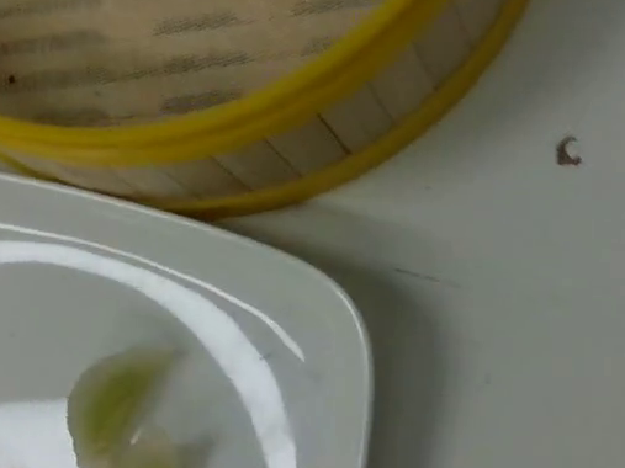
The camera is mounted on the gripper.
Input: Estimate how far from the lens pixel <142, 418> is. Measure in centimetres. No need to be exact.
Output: approx. 39 cm
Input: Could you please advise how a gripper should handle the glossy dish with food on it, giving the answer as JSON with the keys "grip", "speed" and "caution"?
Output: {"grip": "hold the rim firmly but gently", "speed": "slow", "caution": "keep it level so the food does not slide off"}
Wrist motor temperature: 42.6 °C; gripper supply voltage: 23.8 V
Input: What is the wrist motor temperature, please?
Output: 42.6 °C
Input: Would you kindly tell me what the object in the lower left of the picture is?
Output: It is a glossy, light-coloured plate with rounded corners.
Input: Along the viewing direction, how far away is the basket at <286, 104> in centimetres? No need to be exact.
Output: approx. 32 cm
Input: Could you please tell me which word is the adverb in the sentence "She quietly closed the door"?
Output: Quietly
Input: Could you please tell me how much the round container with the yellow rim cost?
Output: The photo can't show its price.
